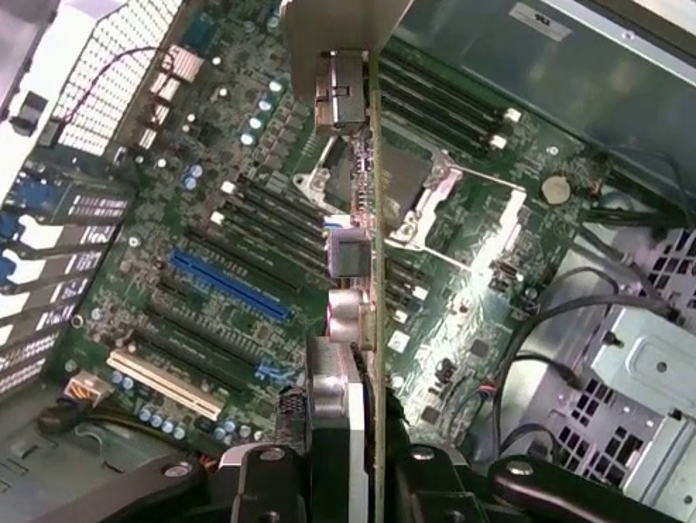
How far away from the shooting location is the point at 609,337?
0.321 meters

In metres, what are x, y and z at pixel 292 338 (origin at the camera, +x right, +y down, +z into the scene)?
(-0.039, 0.054, 0.391)

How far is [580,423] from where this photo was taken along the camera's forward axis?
1.307ft

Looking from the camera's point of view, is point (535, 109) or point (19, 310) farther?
point (535, 109)

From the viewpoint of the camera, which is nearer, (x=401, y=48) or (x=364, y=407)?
(x=364, y=407)

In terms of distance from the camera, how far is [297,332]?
391mm

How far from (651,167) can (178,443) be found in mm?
376

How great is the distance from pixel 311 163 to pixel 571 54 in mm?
175

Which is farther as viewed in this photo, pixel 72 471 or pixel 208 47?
pixel 208 47

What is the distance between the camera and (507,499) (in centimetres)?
10.1

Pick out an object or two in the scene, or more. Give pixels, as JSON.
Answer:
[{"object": "green motherboard", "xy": [469, 266]}, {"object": "gpu", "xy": [353, 222]}]

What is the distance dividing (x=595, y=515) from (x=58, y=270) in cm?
31.3

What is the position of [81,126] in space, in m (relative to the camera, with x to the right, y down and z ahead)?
(-0.148, -0.075, 0.296)

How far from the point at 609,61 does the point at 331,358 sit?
0.220 m

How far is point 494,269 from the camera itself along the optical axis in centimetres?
39.4

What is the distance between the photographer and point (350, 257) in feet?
0.436

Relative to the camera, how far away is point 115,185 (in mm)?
345

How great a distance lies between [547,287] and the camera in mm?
400
